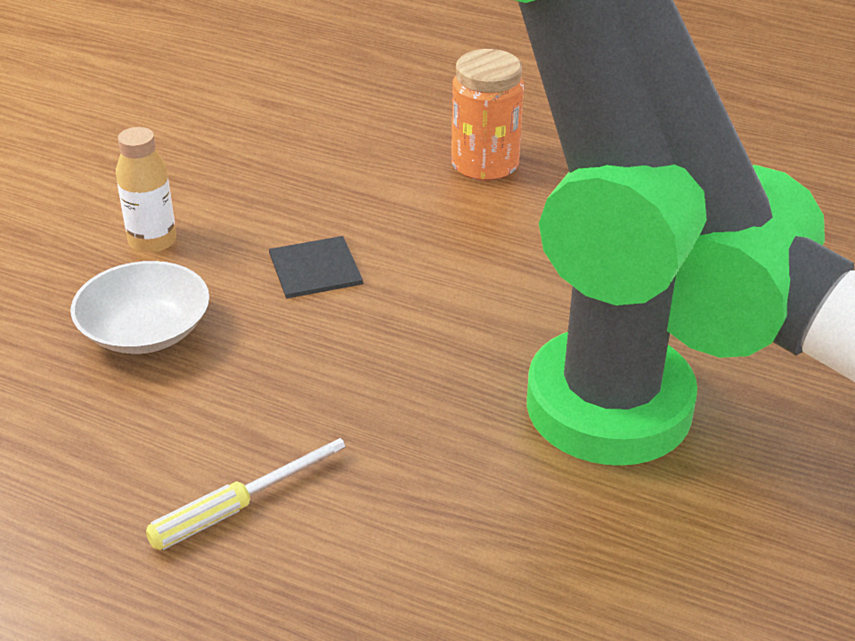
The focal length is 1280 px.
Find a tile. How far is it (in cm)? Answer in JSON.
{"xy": [315, 267], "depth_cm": 111.9}
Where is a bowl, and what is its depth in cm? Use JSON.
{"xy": [140, 306], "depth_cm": 107.7}
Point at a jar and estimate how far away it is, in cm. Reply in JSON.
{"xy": [486, 114], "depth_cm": 118.2}
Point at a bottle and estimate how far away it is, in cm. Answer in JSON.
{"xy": [144, 192], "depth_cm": 110.3}
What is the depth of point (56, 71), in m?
1.397
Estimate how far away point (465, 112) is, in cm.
119.0
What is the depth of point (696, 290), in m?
0.879
